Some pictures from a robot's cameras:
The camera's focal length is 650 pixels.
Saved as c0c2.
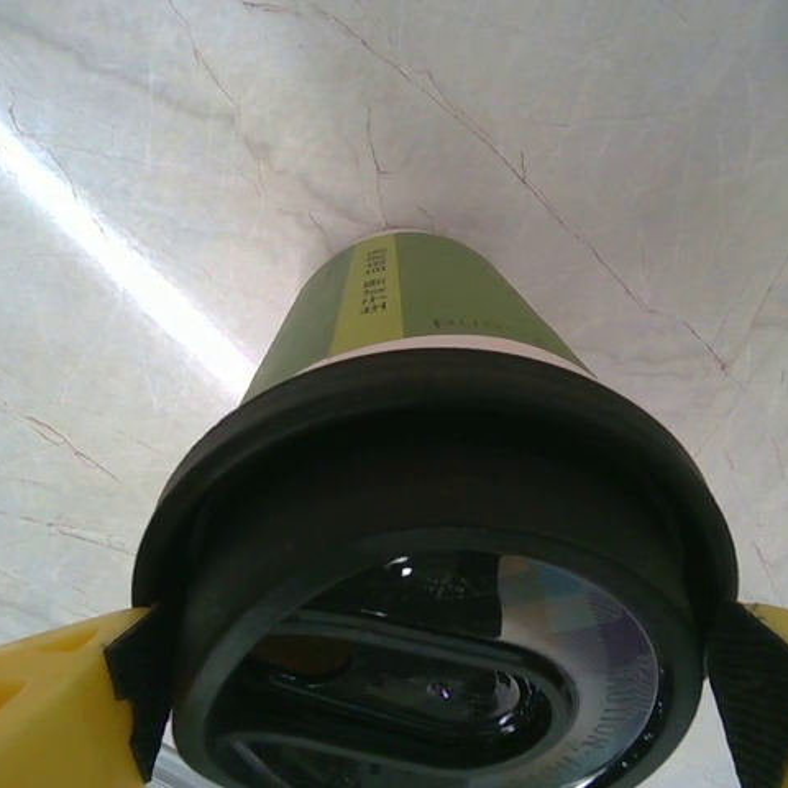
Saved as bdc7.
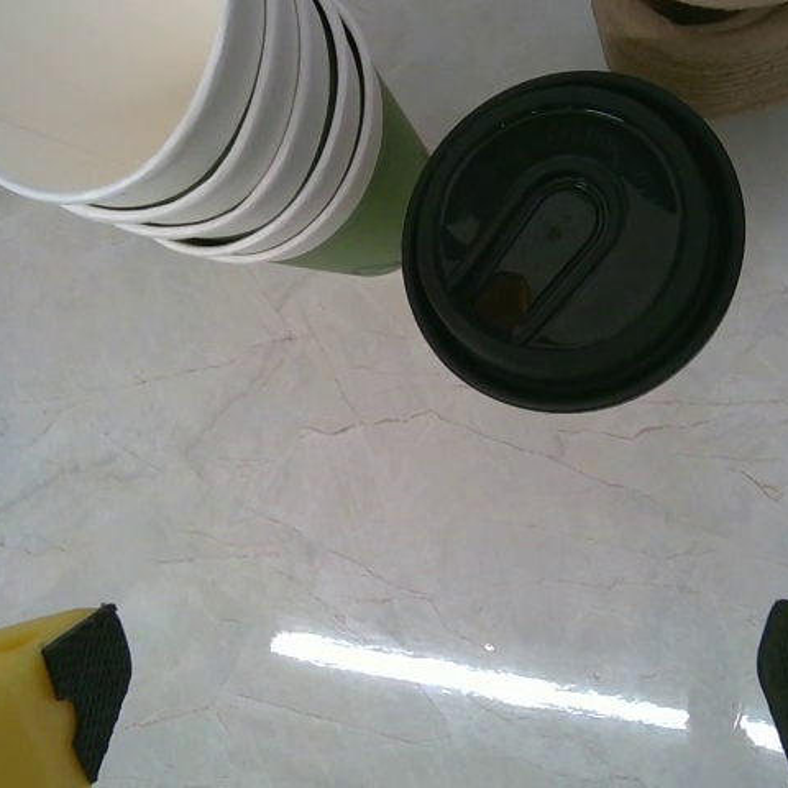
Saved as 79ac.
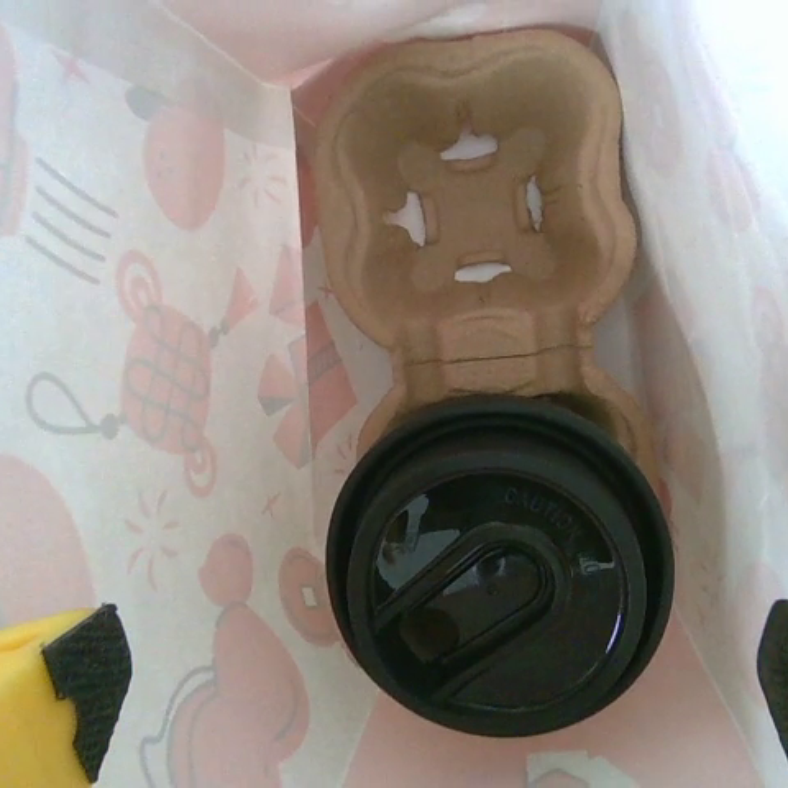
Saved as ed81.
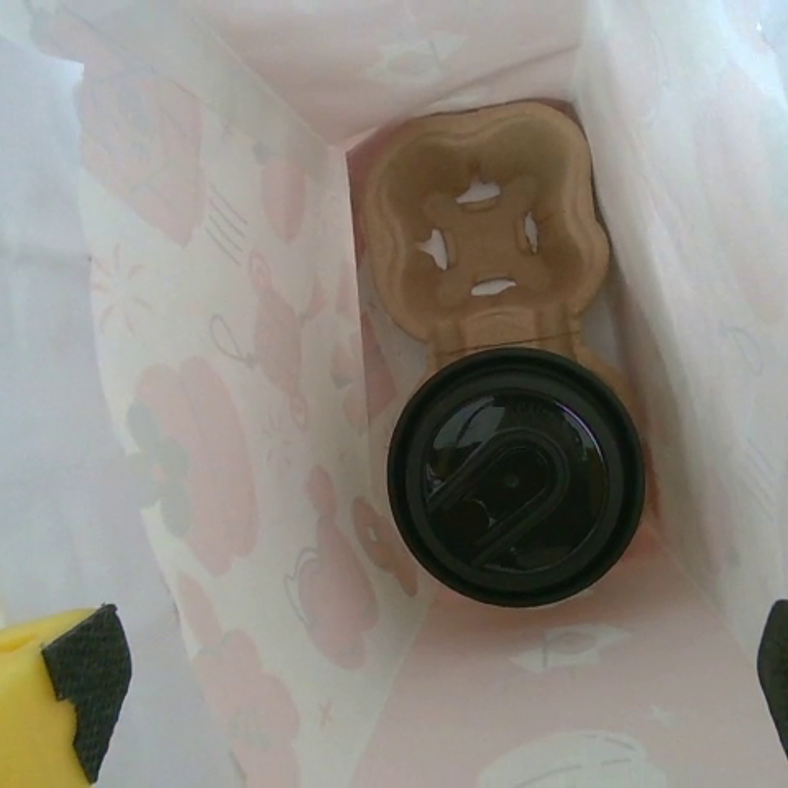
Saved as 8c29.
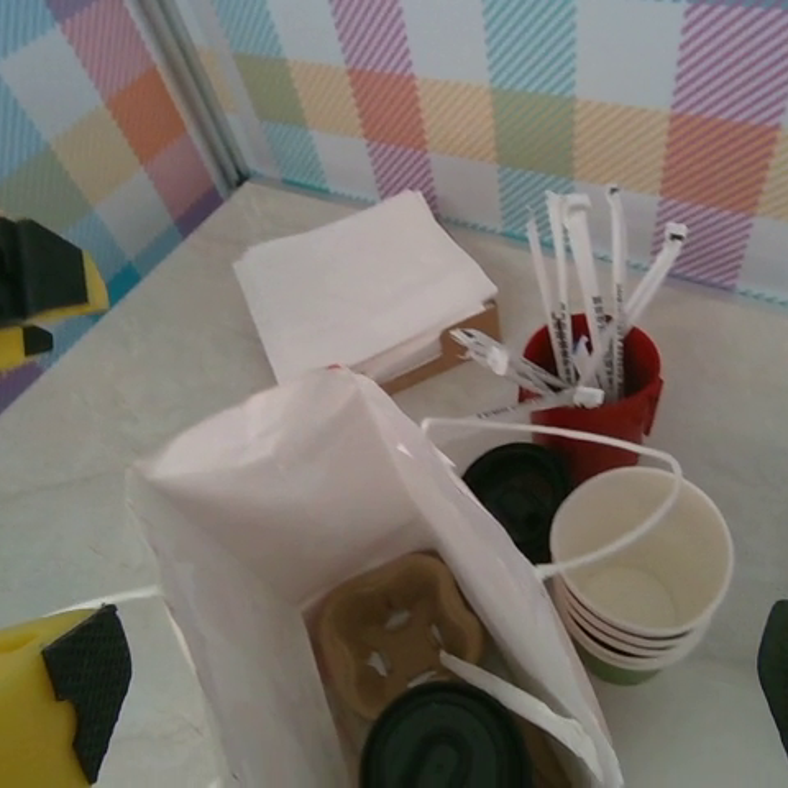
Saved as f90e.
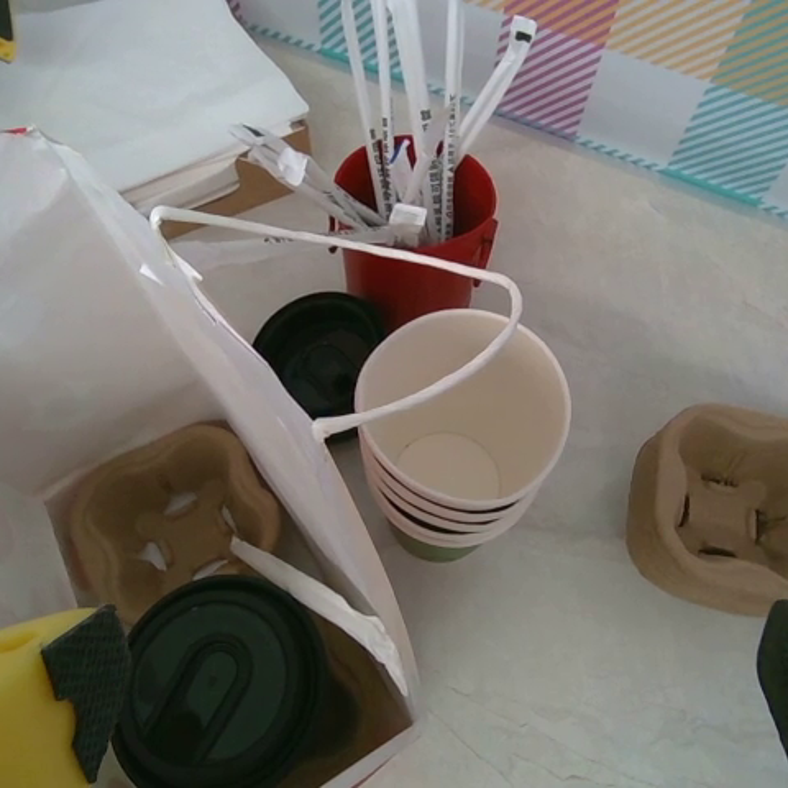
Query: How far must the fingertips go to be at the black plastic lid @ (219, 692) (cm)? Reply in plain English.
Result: Straight-line range from the fingertips to the black plastic lid @ (219, 692): 20.1 centimetres.
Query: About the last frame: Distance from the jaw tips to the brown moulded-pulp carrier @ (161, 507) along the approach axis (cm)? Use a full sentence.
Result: Moving straight along its axis, the tool tip reaches the level of the brown moulded-pulp carrier @ (161, 507) after 26.0 centimetres.
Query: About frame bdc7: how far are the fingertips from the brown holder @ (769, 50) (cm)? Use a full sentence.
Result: The separation between the fingertips and the brown holder @ (769, 50) measures 17.7 centimetres.
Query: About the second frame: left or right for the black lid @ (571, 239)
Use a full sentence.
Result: Compared with the jaws, the black lid @ (571, 239) is off to the right.
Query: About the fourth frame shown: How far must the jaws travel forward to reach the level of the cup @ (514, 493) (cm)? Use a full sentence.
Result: The axial distance from the jaws to the cup @ (514, 493) is 11.1 centimetres.
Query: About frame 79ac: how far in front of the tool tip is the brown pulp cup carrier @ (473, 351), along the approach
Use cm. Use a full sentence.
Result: Moving straight along its axis, the tool tip reaches the level of the brown pulp cup carrier @ (473, 351) after 14.3 centimetres.
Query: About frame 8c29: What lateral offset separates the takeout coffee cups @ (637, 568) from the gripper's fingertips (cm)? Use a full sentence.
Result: Compared with the fingertips, the takeout coffee cups @ (637, 568) sit off to the side by 13.0 centimetres right.
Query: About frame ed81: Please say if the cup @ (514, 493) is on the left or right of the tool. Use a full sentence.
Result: To line up with the cup @ (514, 493), the gripper must shift right.
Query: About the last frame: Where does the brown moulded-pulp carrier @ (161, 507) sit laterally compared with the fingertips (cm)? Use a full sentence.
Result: The arm's lateral step to align the jaws with the brown moulded-pulp carrier @ (161, 507) is 17.1 centimetres left.
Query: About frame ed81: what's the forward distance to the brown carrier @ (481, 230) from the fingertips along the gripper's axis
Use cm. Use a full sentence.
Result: The axial distance from the jaws to the brown carrier @ (481, 230) is 26.6 centimetres.
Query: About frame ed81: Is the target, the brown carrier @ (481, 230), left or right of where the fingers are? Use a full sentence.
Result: Horizontally, the brown carrier @ (481, 230) is offset from the gripper to the right.
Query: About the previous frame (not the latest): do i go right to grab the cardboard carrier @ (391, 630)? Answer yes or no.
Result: no
